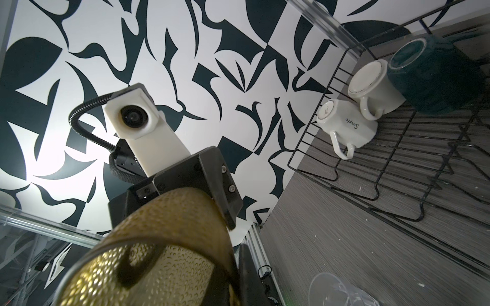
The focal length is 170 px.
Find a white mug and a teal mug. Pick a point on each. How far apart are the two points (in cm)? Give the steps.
White mug: pixel (341, 120), depth ≈ 36.6 cm
Teal mug: pixel (438, 79), depth ≈ 25.0 cm
Difference across the image ≈ 7.8 cm
Depth difference = 36.6 - 25.0 = 11.6 cm
Straight-line distance = √(difference across the image² + depth difference²) = √(7.8² + 11.6²) = 14.0 cm
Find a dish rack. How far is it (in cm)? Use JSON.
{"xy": [416, 179], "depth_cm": 30.4}
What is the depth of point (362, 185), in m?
0.384
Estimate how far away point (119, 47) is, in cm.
50.3
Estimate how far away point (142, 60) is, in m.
0.519
